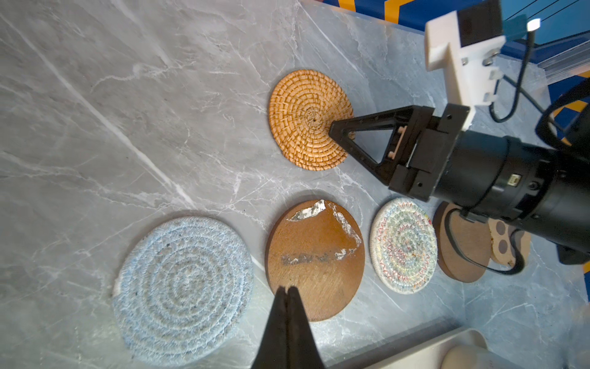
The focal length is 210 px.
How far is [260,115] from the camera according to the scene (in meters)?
0.213

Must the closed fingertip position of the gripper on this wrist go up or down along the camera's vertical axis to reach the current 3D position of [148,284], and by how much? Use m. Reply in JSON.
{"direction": "down", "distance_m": 0.025}

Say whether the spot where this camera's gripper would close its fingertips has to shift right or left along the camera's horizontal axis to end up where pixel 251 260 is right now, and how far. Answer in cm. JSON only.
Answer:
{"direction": "left", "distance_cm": 3.2}

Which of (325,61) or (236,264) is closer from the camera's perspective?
(236,264)

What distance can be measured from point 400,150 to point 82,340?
27.5 cm

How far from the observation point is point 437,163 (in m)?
0.141

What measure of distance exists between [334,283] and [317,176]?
104 mm

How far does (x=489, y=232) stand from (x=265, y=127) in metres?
0.360

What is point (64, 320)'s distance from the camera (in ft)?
0.481

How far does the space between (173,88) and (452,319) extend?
0.421 meters

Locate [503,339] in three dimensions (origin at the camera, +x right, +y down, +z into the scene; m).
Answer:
(0.322, 0.220, 0.309)

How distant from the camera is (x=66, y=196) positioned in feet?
0.505

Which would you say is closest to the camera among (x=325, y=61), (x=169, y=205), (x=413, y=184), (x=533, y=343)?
(x=413, y=184)

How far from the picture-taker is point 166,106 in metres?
0.184

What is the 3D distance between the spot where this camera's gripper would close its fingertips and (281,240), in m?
0.101

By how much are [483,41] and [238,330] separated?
29.2 centimetres

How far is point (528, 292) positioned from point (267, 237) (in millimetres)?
457

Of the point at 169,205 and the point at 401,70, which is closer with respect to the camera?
the point at 169,205

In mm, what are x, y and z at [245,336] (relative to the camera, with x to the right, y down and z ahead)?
(-37, 131, 186)

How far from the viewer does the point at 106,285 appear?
0.157m

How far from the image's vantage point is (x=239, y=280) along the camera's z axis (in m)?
0.183

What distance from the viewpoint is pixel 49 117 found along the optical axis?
0.155 m

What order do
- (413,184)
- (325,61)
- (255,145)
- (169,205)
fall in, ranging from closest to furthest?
(413,184), (169,205), (255,145), (325,61)

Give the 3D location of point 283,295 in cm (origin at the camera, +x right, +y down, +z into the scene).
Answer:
(-0.2, 4.4, 8.5)

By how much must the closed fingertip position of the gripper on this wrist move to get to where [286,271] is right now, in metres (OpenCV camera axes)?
(0.000, 0.028, 0.099)

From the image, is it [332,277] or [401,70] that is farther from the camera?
[401,70]

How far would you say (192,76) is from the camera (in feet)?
0.637
